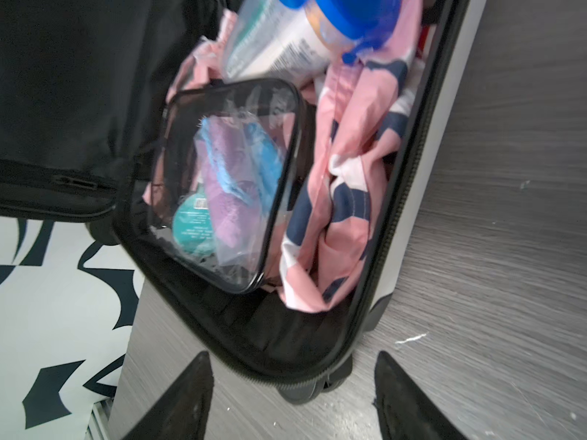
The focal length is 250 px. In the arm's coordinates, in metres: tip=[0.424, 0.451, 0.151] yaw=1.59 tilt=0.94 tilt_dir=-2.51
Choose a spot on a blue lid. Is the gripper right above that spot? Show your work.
Blue lid: at (364, 19)
Where the gripper would land: (330, 347)
Offset right in the picture: about 0.031 m
Offset up in the picture: about 0.160 m
Picture right, in the arm's axes = (cos(yaw), sin(yaw)) = (cos(1.59), sin(1.59)) = (-0.019, 1.000)
Picture up, in the arm's axes = (-sin(yaw), cos(yaw)) = (-1.000, -0.019)
Move = offset right * picture right + offset up * picture up = 0.031 * (-0.019, 1.000) + 0.160 * (-1.000, -0.019) = (-0.161, 0.028) m
New position = tip + move = (0.424, 0.451) + (-0.161, 0.028) = (0.263, 0.479) m
Length of the move = sqrt((-0.161)^2 + 0.028^2) = 0.163 m
Lined up (within 0.02 m)? 0.163 >= 0.02, so no
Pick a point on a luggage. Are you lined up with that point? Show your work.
Luggage: at (71, 68)
Where the gripper would land: (330, 347)
Offset right in the picture: about -0.268 m
Offset up in the picture: about 0.251 m
Picture right, in the arm's axes = (cos(yaw), sin(yaw)) = (cos(1.59), sin(1.59)) = (-0.019, 1.000)
Picture up, in the arm's axes = (-sin(yaw), cos(yaw)) = (-1.000, -0.019)
Move = offset right * picture right + offset up * picture up = -0.268 * (-0.019, 1.000) + 0.251 * (-1.000, -0.019) = (-0.246, -0.273) m
New position = tip + move = (0.424, 0.451) + (-0.246, -0.273) = (0.178, 0.178) m
Length of the move = sqrt((-0.246)^2 + (-0.273)^2) = 0.367 m
Lined up (within 0.02 m)? 0.367 >= 0.02, so no
